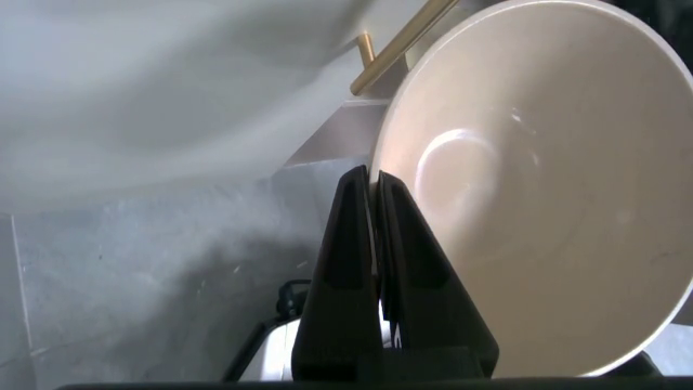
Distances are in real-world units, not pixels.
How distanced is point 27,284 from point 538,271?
2.534 ft

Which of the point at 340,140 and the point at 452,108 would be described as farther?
the point at 340,140

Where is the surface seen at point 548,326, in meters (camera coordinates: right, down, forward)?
(0.101, 0.064, 0.176)

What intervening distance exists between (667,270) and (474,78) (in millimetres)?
126

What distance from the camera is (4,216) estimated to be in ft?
1.91

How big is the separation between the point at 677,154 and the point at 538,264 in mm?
81

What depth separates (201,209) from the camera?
741mm

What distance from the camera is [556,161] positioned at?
0.20 m

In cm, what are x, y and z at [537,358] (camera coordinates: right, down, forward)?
(9.0, 7.5, 16.5)

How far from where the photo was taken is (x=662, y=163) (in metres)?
0.16

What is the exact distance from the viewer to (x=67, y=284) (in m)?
0.62

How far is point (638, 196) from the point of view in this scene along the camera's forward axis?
17.5 centimetres

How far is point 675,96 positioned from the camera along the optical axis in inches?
5.99

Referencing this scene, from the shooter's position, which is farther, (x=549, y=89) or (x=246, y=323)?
(x=246, y=323)

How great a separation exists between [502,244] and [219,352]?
0.69m

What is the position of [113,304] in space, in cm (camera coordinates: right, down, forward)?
(-43.3, 19.7, 64.7)

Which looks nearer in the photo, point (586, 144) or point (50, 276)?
point (586, 144)

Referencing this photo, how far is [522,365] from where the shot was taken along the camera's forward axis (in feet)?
0.53

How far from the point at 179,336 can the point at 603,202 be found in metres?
0.74

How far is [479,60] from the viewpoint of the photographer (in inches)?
6.42

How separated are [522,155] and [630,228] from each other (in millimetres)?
63
